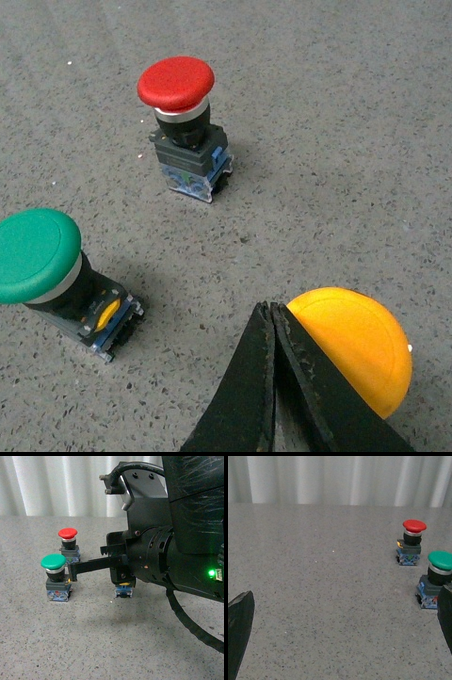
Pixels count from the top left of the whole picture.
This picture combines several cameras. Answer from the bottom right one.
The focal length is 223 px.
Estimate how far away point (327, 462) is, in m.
0.65
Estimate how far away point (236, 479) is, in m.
0.69
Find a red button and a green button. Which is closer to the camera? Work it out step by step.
Red button: at (414, 527), depth ≈ 35.8 cm
Green button: at (444, 560), depth ≈ 28.1 cm
Comparison: 28.1 < 35.8
Closer: green button
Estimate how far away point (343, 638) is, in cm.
26.1
